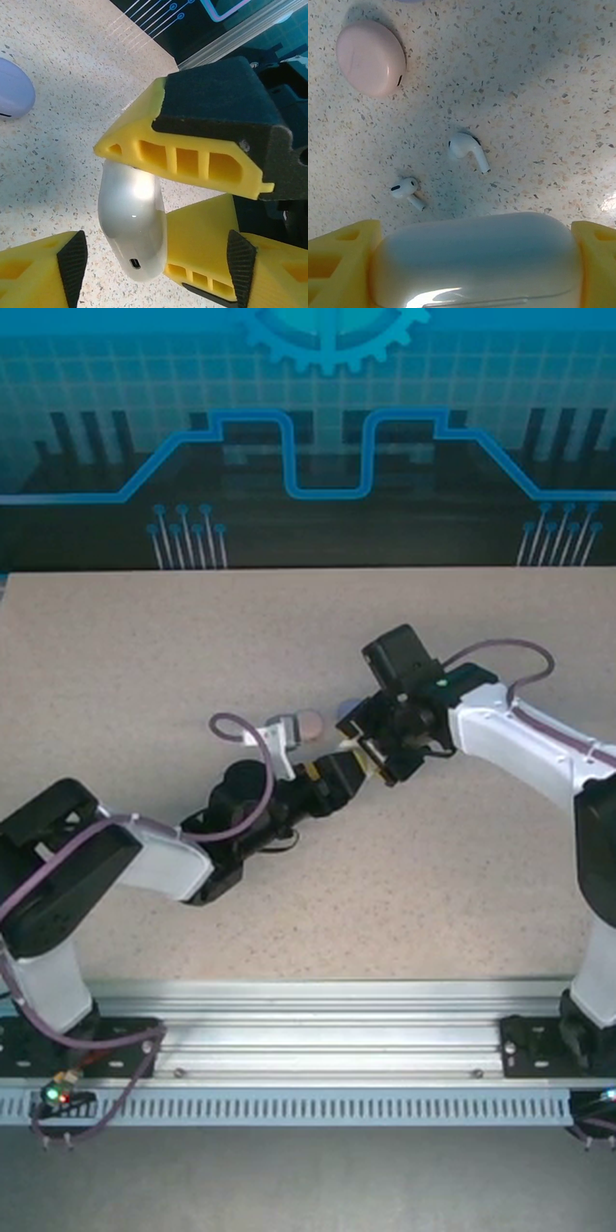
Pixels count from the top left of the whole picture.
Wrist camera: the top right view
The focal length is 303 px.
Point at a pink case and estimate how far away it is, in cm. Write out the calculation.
Position in the image: (370, 56)
Edge pixels: (348, 24), (394, 90)
Size in the image = sqrt((394 - 348)^2 + (90 - 24)^2) = 80 px
Real size ≈ 4.8 cm
Depth = focal length * real size / size in the image = 303 * 4.8 / 80 = 18.2 cm
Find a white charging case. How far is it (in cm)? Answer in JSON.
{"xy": [476, 265], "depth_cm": 7.5}
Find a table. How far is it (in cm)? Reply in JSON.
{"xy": [611, 53], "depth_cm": 13.7}
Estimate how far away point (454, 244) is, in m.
0.078
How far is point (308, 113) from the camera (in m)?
0.278
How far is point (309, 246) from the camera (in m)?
0.074
